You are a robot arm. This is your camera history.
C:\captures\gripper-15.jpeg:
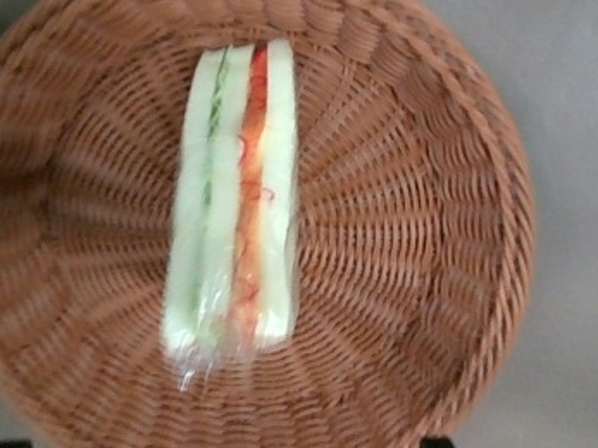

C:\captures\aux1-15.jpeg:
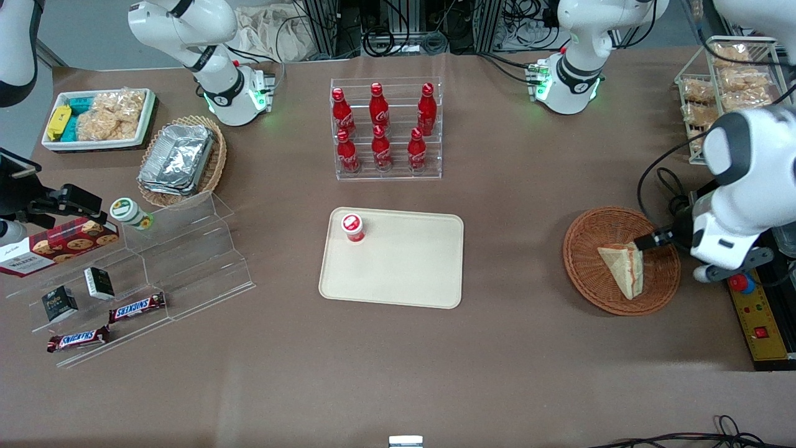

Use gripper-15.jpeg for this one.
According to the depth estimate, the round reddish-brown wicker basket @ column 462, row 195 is 13.4 inches from the camera.
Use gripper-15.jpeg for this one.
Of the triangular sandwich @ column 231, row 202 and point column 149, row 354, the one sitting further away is point column 149, row 354.
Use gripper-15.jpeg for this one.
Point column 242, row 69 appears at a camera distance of 12.0 inches.
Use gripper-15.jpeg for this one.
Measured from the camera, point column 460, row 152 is 12.8 inches away.
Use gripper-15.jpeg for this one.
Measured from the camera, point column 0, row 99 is 12.4 inches away.
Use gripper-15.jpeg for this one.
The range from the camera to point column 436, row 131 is 13.2 inches.
